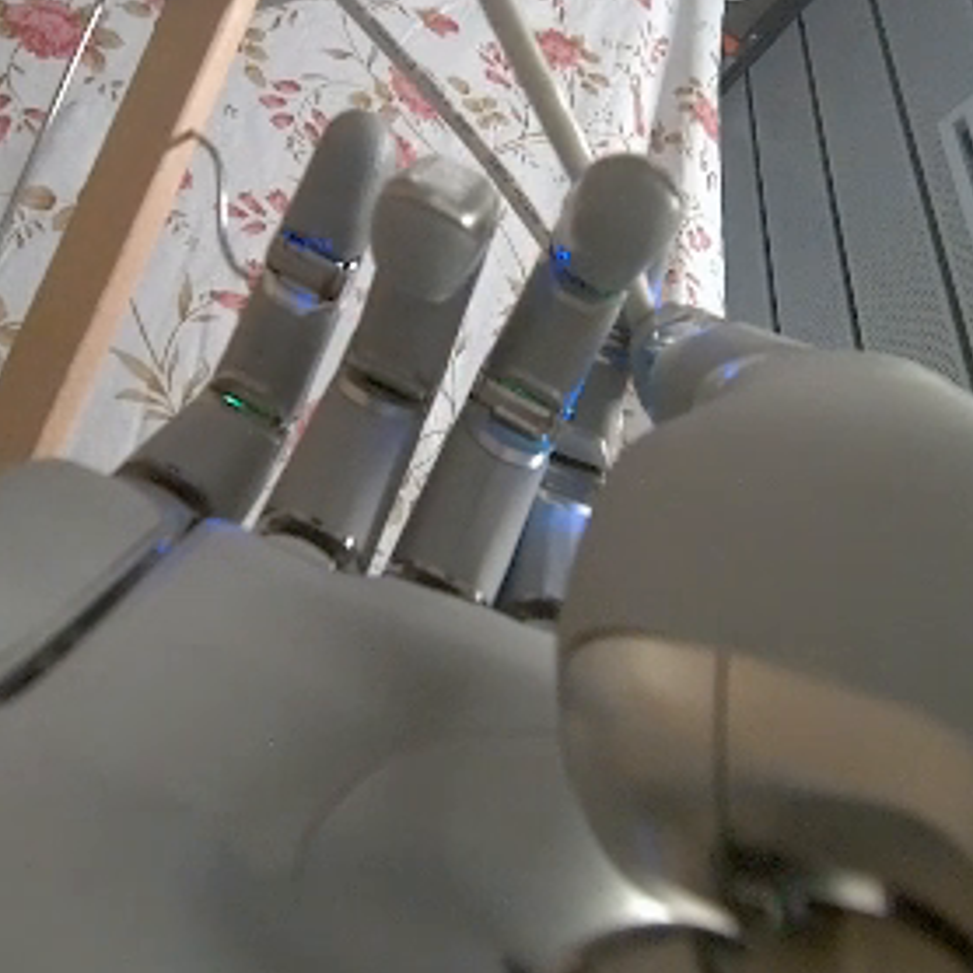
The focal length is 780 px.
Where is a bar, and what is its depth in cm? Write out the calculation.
Position in the image: (148, 166)
Edge pixels: (83, 192), (163, 227)
Apparent size = sqrt((163 - 83)**2 + (227 - 192)**2) = 87 px
Actual size ~ 2.9 cm
Depth = focal length * actual size / apparent size = 780 * 2.9 / 87 = 26.0 cm
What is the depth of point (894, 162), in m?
1.686
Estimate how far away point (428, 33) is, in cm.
78.9
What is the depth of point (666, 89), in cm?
95.9
